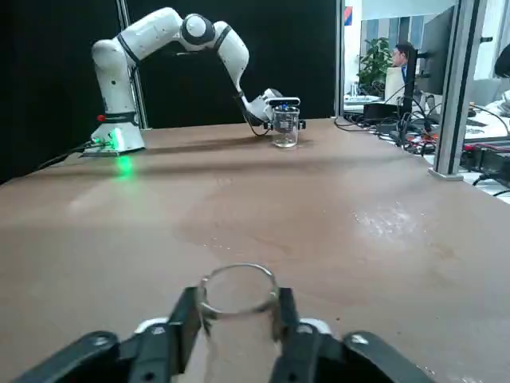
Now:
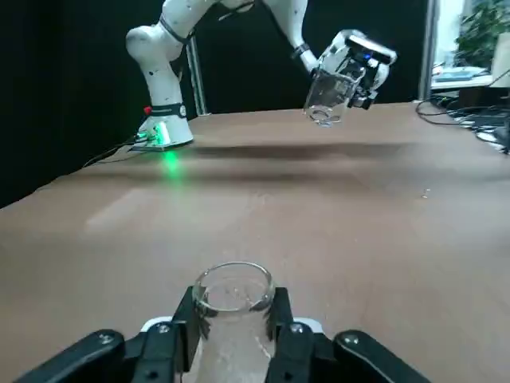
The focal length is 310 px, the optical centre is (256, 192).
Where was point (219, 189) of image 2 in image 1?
[187, 177]
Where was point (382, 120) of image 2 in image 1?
[309, 130]
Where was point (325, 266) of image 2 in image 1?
[289, 210]
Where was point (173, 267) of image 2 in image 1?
[171, 223]
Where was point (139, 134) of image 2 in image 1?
[93, 140]
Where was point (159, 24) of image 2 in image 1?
[117, 42]
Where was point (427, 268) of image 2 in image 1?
[357, 205]
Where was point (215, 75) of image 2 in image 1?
[156, 92]
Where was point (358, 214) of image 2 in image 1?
[305, 183]
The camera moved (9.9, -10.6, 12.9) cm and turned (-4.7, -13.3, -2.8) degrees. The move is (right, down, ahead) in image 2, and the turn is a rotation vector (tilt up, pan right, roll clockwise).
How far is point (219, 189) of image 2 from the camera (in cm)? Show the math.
Same point in image 1: (187, 177)
Lens distortion: small
With the camera's turn undone = (187, 177) rotated by (4.7, 13.3, 2.8) degrees = (261, 150)
Shift in x = 261 - 219 = 42 px
Pixels from centre = 261 - 256 = 5 px
Depth = (focal length × move right - pixels from centre × move ahead) / shift = (310 × 9.9 - 5 × 12.9) / 42 = (3069 - 64.5) / 42 = 3004.5 / 42 = 71.5 cm
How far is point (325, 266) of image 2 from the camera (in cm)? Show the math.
Same point in image 1: (289, 210)
Lens distortion: small
With the camera's turn undone = (289, 210) rotated by (4.7, 13.3, 2.8) degrees = (365, 188)
Shift in y = 188 - 266 = -78 px
Pixels from centre = 188 - 192 = -4 px
Depth = (focal length × move down - pixels from centre × move ahead) / shift = (310 × (-10.6) - (-4) × 12.9) / (-78) = (-3286 - (-51.6)) / (-78) = -3234.4 / (-78) = 41.5 cm
